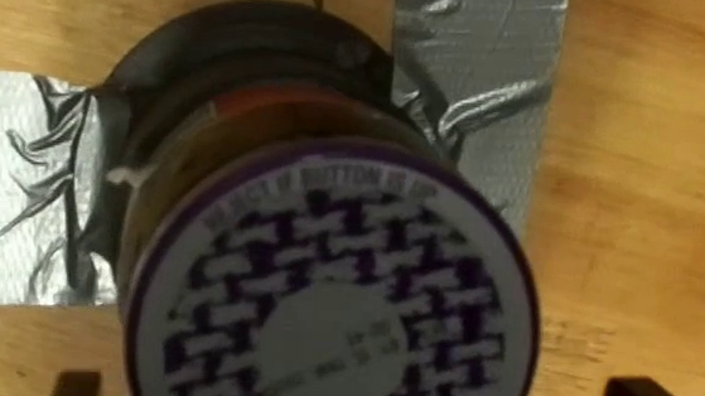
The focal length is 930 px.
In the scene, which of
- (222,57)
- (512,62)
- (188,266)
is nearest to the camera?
(188,266)

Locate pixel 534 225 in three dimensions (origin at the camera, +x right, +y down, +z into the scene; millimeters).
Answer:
(53, 9, 296)

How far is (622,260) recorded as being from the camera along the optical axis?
304mm

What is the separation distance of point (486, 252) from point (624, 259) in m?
0.17

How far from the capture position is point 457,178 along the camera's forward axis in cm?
14.5

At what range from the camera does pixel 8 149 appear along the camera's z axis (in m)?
0.26

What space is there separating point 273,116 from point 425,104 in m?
0.12

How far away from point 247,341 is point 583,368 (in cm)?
19.0

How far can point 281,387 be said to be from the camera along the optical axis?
0.15m

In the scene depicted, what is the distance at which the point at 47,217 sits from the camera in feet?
0.87

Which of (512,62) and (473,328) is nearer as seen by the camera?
(473,328)

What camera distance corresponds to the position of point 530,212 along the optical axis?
0.29 metres

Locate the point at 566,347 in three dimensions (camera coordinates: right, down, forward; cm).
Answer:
(6.6, 4.8, 30.8)

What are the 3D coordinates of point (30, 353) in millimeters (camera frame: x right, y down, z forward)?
(-100, 48, 275)

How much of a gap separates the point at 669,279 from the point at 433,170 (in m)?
0.19

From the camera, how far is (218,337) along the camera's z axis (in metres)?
0.14

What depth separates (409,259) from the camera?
14.6 cm

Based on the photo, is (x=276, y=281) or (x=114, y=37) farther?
(x=114, y=37)

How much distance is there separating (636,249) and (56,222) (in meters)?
0.18

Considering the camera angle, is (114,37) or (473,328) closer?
(473,328)

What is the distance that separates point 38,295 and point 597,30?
0.18 m

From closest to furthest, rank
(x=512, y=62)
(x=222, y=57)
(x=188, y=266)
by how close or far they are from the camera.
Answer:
(x=188, y=266)
(x=222, y=57)
(x=512, y=62)

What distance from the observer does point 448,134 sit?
0.28m
